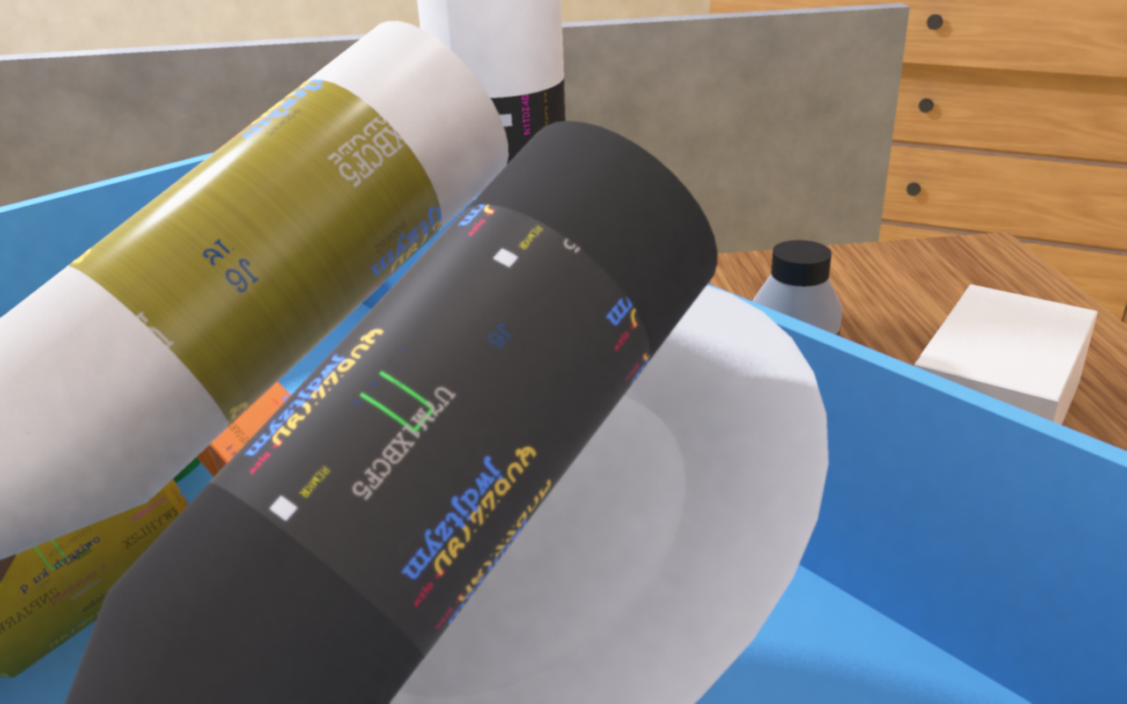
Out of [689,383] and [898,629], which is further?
[898,629]

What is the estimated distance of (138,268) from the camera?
0.32 metres

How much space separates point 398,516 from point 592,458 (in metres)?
0.12

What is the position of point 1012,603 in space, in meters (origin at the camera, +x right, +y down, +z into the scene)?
(0.169, 0.095, 0.372)

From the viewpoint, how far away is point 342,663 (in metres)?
0.24

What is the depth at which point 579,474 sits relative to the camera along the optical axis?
1.159 ft

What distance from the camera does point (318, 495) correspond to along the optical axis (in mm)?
244

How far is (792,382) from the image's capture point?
32.4cm

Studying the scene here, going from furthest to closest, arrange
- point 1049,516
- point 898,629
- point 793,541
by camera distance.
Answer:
point 898,629 > point 1049,516 > point 793,541

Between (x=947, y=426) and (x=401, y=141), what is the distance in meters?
0.23

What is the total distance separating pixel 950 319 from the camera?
1.821 feet

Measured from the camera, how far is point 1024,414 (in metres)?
0.35

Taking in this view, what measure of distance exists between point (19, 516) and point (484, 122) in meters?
0.21

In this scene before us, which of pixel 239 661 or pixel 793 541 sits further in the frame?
pixel 793 541

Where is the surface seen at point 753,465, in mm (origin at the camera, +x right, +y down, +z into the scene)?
(60, 36, 312)

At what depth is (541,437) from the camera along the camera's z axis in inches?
10.64

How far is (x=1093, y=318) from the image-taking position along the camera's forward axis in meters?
0.55

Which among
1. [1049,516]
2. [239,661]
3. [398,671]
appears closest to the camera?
[239,661]

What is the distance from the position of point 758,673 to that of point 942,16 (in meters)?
1.66

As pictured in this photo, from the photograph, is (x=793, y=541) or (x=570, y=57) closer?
(x=793, y=541)

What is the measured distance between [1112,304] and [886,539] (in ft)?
5.93

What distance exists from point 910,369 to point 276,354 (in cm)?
23.4

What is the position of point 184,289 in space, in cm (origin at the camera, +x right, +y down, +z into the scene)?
(-12.1, -2.0, 31.6)
